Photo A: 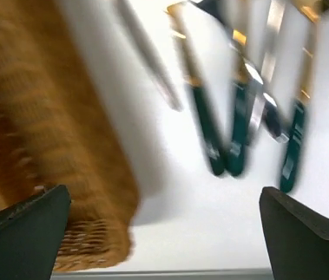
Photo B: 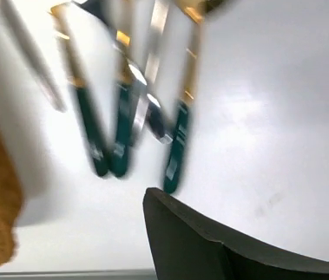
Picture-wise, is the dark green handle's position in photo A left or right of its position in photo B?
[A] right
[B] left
A
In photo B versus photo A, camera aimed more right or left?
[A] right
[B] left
A
